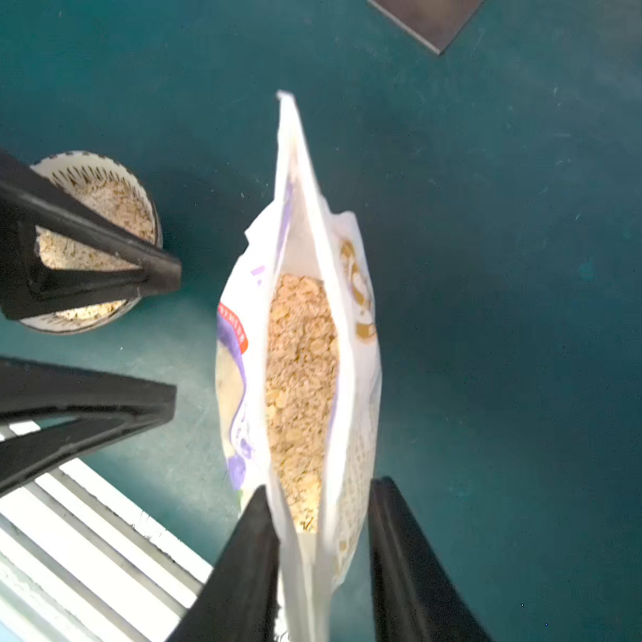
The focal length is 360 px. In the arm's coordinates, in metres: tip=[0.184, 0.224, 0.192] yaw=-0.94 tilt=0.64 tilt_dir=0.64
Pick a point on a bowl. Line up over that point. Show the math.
Bowl: at (90, 159)
Where the gripper would land: (315, 513)
Gap right in the image: about -0.157 m
Gap up in the image: about 0.169 m
Image right, in the arm's axes = (cos(yaw), sin(yaw)) = (cos(-0.94), sin(-0.94)) = (0.590, -0.808)
Image up, in the arm's axes = (-sin(yaw), cos(yaw)) = (0.808, 0.590)
Move = gap right * image right + gap up * image up = -0.157 * (0.590, -0.808) + 0.169 * (0.808, 0.590) = (0.044, 0.227) m
New position = tip + move = (0.184, 0.224) + (0.044, 0.227) = (0.228, 0.451) m
Length of the move = sqrt(0.044^2 + 0.227^2) = 0.231 m
Lined up before moving (within 0.02 m)? 0.231 >= 0.02, so no
